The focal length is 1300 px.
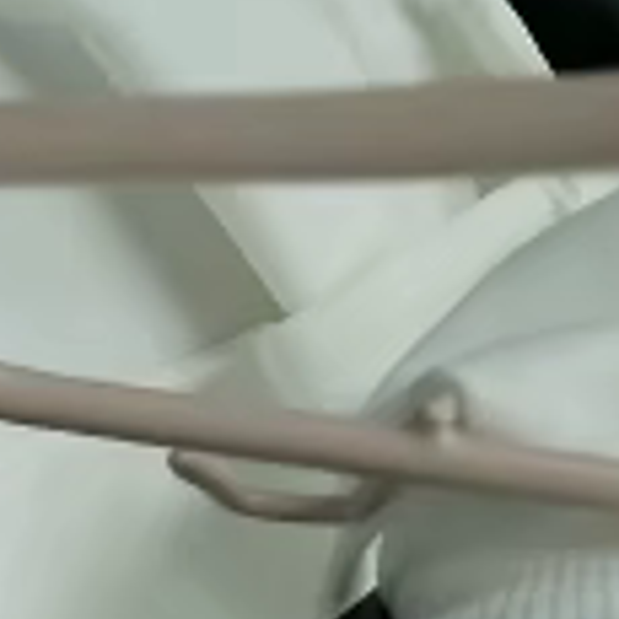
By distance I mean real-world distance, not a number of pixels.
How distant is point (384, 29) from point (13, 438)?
14.2 cm

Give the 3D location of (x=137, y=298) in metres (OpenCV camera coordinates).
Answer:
(-0.040, -0.002, 0.303)

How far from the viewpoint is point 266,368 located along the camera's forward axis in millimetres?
316

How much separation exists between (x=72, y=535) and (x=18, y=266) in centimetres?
6.1

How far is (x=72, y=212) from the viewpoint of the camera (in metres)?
0.297

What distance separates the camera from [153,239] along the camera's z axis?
1.003 ft

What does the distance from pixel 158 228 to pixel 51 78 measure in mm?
41

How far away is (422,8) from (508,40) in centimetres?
2.7

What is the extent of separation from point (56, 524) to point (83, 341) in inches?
1.65

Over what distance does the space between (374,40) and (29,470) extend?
0.140 m

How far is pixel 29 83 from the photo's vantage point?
293 mm

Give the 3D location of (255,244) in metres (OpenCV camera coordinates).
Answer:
(-0.013, -0.015, 0.313)

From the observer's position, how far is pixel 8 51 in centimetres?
29.1

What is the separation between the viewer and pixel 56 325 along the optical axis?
0.294 meters

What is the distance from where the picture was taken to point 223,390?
0.311 m

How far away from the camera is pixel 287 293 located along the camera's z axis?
31.8cm

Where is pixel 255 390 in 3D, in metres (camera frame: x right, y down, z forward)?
(-0.013, 0.020, 0.314)

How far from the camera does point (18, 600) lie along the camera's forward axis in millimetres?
286
